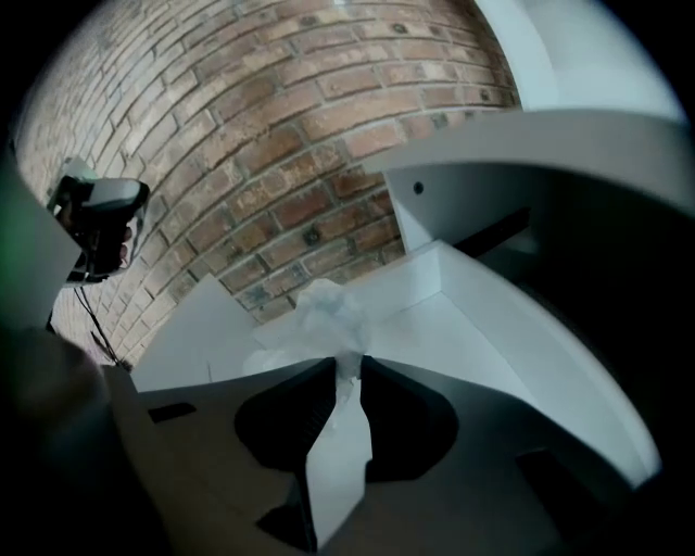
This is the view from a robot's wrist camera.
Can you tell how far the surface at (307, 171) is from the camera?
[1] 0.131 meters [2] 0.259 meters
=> [2]
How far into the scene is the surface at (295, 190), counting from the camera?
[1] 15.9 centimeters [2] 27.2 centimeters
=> [2]
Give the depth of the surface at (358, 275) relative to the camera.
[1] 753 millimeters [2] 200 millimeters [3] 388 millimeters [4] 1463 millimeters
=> [3]
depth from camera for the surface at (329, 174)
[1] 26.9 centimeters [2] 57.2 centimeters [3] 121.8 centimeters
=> [1]
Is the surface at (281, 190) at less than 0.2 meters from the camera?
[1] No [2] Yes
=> [1]
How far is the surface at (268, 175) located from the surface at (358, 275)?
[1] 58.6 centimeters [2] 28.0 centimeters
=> [2]
